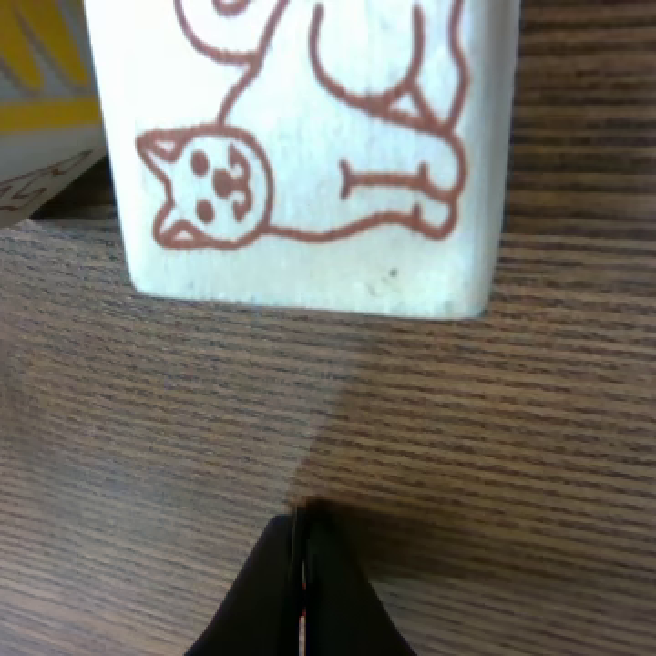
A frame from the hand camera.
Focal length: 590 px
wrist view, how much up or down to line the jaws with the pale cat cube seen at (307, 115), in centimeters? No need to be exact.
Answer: up by 7
